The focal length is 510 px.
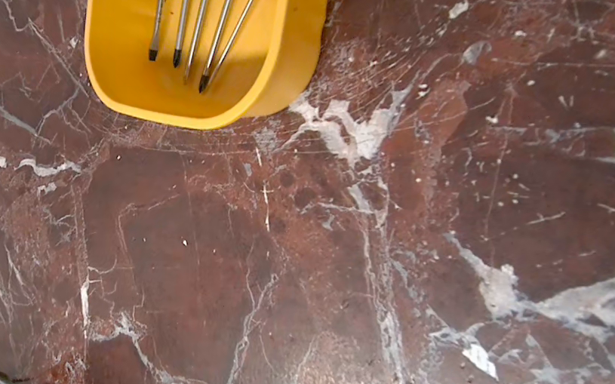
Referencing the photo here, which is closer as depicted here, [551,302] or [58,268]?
[551,302]

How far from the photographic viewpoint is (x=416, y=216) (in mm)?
301

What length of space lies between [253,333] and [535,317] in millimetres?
159

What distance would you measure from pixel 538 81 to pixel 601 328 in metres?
0.10

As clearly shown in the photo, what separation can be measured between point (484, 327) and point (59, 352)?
37.7 cm

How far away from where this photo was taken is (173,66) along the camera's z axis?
37.2 centimetres

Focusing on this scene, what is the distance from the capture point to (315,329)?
0.33 meters

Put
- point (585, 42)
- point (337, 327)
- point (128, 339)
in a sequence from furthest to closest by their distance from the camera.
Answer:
point (128, 339) > point (337, 327) > point (585, 42)

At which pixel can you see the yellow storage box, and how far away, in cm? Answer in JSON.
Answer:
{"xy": [302, 44], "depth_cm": 28.5}

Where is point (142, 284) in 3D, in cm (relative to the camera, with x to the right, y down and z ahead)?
(-13.4, 7.2, 40.5)

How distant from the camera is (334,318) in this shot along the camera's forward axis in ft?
1.07

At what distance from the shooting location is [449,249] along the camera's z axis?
0.29 metres

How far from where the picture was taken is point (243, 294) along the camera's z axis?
0.36 m

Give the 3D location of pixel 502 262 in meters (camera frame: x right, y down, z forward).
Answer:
(0.085, 0.030, 0.283)

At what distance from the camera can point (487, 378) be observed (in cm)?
29.0

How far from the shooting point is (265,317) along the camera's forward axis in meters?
0.35

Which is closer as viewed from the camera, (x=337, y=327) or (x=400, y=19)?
(x=400, y=19)
